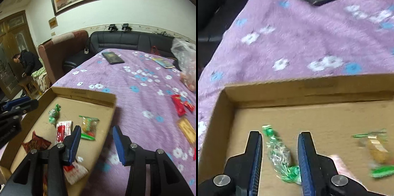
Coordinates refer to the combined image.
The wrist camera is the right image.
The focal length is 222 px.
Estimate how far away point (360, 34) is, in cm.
32.8
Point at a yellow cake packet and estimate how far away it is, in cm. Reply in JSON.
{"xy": [378, 155], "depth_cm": 18.0}
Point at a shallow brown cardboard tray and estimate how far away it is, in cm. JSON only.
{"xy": [310, 87], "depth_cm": 23.4}
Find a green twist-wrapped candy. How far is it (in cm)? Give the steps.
Position in the image: (279, 157)
Opposite edges: (270, 161), (290, 151)
Apparent size = √((290 − 270)² + (161 − 151)²) = 22 px
Physical size ≈ 2.1 cm
Depth = focal length × physical size / apparent size = 222 × 2.1 / 22 = 21.2 cm
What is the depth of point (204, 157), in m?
0.18
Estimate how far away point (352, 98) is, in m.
0.24
